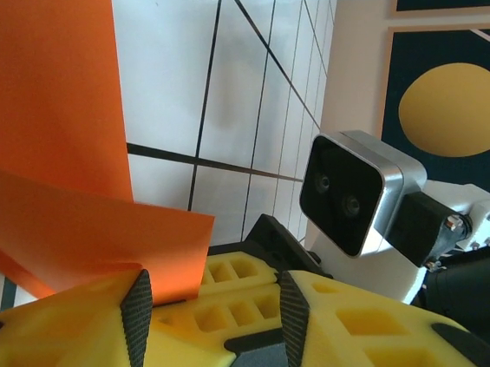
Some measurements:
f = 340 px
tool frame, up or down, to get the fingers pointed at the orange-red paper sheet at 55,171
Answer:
Up.
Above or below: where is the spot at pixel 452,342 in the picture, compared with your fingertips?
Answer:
Below.
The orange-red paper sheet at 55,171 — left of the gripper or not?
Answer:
Yes.
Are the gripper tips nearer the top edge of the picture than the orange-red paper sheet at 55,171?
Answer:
No.
